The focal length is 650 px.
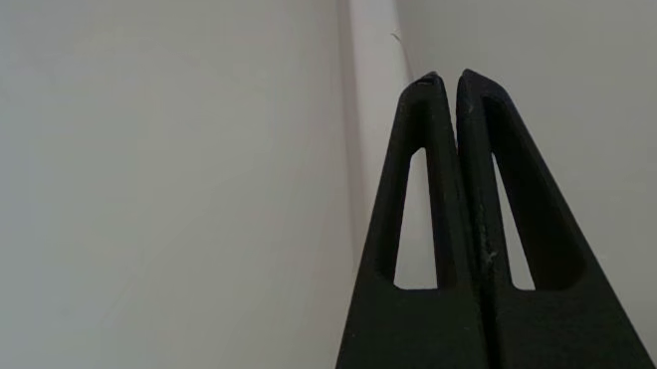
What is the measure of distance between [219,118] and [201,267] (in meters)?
0.066

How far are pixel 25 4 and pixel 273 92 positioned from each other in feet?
0.466

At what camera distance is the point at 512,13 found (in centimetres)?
35.1

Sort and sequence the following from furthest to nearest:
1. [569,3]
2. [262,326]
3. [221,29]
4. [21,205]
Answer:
[569,3] → [221,29] → [21,205] → [262,326]

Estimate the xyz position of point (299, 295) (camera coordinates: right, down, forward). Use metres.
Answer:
(-0.009, 0.036, 0.215)

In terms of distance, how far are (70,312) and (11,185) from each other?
64 mm

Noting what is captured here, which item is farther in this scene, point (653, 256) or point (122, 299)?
point (653, 256)

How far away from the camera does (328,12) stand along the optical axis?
293 mm

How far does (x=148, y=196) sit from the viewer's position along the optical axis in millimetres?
244

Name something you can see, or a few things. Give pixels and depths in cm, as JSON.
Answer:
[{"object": "flat counter", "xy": [53, 106], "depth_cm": 27.6}]

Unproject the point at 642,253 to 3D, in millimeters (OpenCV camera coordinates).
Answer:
(140, 31, 280)

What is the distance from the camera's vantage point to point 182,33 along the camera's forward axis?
0.968 feet

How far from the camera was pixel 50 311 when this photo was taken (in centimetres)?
22.1

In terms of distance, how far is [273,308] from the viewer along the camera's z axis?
8.38 inches

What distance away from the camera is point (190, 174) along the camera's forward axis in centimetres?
24.8

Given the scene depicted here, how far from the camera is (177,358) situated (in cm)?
20.7

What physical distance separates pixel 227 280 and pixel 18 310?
2.66 inches

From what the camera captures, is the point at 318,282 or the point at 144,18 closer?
the point at 318,282
